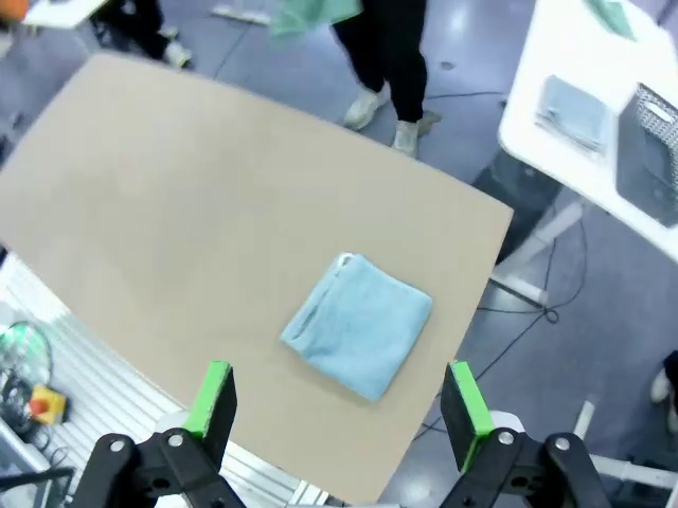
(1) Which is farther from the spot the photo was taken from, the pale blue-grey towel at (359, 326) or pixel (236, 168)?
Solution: Pixel (236, 168).
